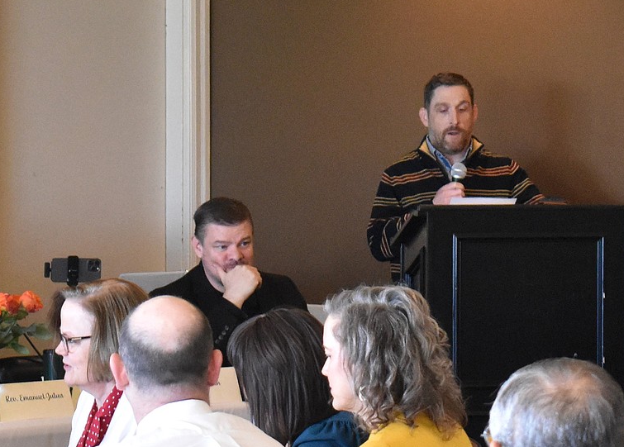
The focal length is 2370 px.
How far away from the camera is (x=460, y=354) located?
274 inches

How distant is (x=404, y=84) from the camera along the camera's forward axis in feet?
35.6

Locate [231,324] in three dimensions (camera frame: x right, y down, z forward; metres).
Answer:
(-0.28, 0.35, 8.18)

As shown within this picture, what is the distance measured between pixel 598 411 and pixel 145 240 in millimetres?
8798

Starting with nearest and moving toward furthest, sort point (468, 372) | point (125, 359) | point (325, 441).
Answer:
point (125, 359), point (325, 441), point (468, 372)

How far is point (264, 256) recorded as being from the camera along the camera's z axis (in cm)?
1138

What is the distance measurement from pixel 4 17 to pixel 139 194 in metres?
1.13

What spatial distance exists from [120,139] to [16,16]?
2.66 feet

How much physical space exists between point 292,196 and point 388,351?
6.68 meters

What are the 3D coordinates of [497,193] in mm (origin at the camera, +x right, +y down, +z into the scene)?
(721, -115, 9198)

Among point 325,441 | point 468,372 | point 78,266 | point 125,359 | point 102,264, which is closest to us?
point 125,359

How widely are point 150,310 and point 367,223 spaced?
22.5 ft

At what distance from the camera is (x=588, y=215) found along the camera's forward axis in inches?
276

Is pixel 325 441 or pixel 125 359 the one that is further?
pixel 325 441

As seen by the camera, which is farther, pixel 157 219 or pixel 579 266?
pixel 157 219

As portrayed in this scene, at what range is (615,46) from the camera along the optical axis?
982 cm

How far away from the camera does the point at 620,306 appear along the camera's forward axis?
705 cm

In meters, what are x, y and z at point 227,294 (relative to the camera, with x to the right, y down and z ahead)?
(-0.30, 0.25, 8.42)

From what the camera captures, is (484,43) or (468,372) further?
(484,43)

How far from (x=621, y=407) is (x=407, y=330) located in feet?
5.54

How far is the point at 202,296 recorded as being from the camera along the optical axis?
8.64 m

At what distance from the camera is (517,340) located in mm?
7015

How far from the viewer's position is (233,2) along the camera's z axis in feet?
37.6
